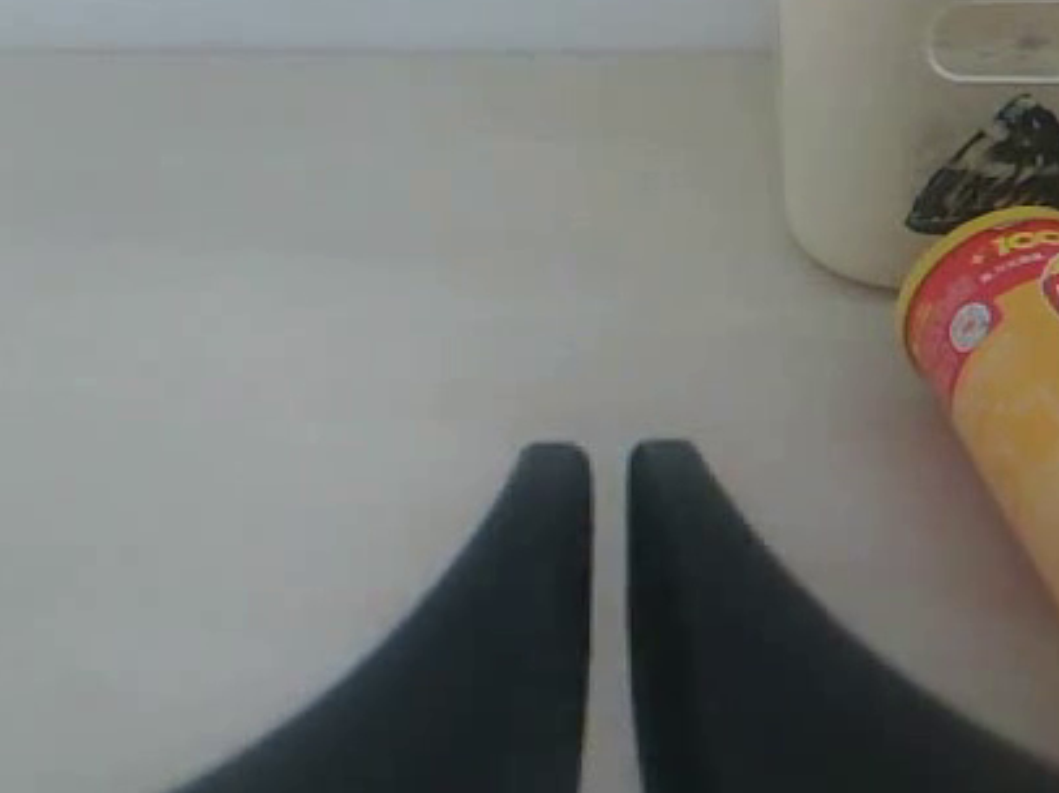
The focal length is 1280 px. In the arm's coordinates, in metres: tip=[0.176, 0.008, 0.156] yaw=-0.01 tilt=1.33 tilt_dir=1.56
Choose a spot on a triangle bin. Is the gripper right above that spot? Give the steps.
Triangle bin: at (1036, 11)
Spot straight below the gripper: below the image
Gap right in the image ≈ 0.136 m
Gap up in the image ≈ 0.308 m
Image right, in the arm's axes = (cos(yaw), sin(yaw)) = (cos(-0.01), sin(-0.01)) = (1.000, -0.010)
Image up, in the arm's axes = (-sin(yaw), cos(yaw)) = (0.010, 1.000)
Move = gap right · image right + gap up · image up = 0.136 · (1.000, -0.010) + 0.308 · (0.010, 1.000) = (0.139, 0.307) m
Goal = tip + move = (0.176, 0.008) + (0.139, 0.307) = (0.315, 0.315) m
Distance to move = √(0.139² + 0.307²) = 0.337 m
Lined up (within 0.02 m)? 0.337 ≥ 0.02, so no
